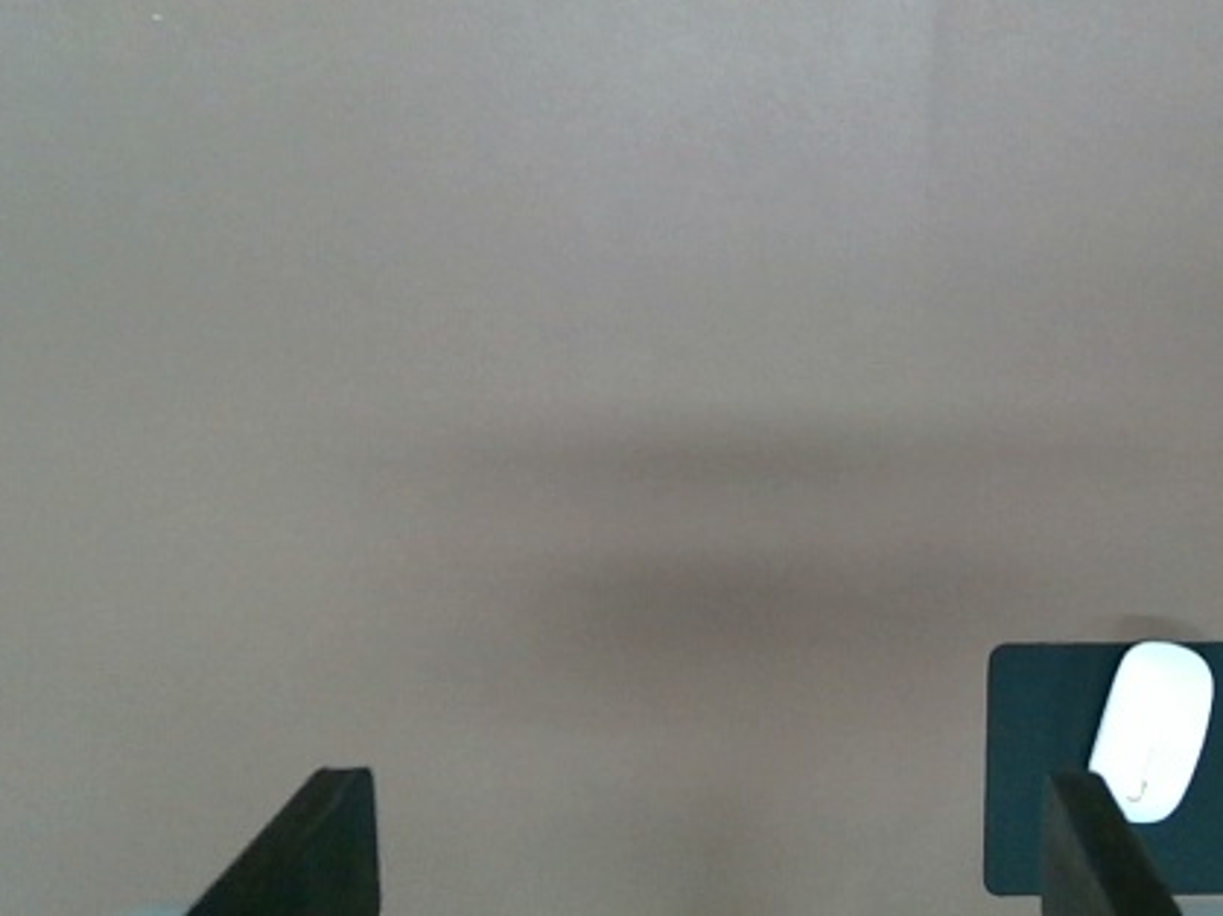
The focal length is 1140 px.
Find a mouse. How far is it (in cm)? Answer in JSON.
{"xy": [1154, 727], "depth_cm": 65.0}
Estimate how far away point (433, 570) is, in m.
0.655
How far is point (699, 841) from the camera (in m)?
0.685
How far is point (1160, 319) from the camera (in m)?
0.625
